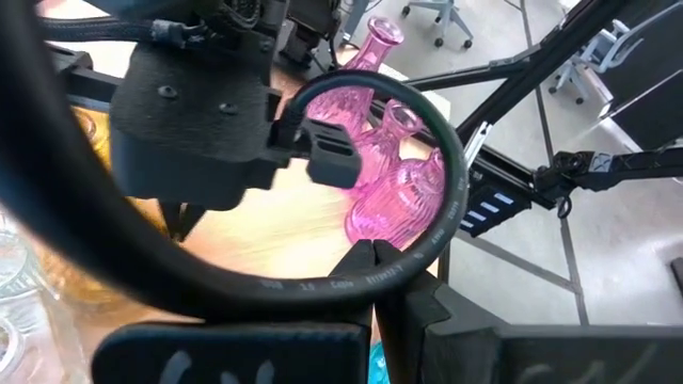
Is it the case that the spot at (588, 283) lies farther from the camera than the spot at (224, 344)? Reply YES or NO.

YES

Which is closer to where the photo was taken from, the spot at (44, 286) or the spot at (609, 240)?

Going with the spot at (44, 286).

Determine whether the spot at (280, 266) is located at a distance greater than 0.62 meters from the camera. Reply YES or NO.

NO

